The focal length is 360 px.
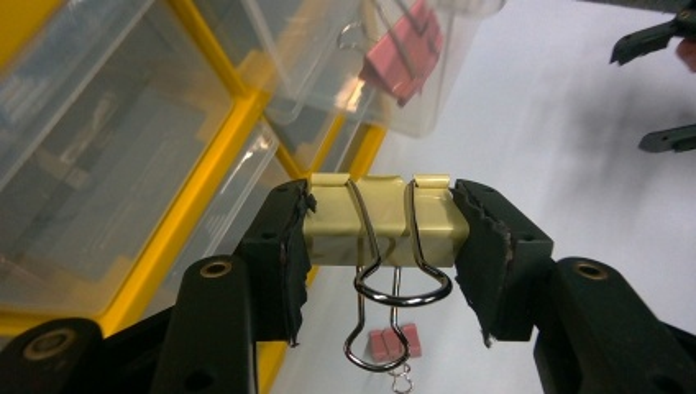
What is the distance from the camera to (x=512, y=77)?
409 mm

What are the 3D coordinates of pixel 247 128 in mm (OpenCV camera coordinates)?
(-51, -35, 179)

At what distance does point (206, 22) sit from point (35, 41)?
6.1 centimetres

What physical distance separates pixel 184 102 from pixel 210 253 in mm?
73

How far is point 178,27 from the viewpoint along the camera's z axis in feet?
0.44

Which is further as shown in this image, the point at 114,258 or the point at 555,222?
the point at 555,222

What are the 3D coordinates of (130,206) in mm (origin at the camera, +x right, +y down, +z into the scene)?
(-86, 3, 140)

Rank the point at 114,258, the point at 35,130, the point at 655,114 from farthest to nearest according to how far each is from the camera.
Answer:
1. the point at 655,114
2. the point at 114,258
3. the point at 35,130

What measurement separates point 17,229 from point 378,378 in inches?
11.17

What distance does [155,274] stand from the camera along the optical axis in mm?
154

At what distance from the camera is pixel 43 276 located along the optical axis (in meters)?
0.12

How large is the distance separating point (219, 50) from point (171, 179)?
0.06m

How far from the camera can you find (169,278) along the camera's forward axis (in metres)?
0.16

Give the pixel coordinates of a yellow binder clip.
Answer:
(378, 222)

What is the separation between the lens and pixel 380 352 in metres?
0.30

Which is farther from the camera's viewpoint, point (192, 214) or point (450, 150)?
point (450, 150)

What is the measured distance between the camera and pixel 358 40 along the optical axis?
11.5cm

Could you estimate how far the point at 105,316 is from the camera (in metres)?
0.14
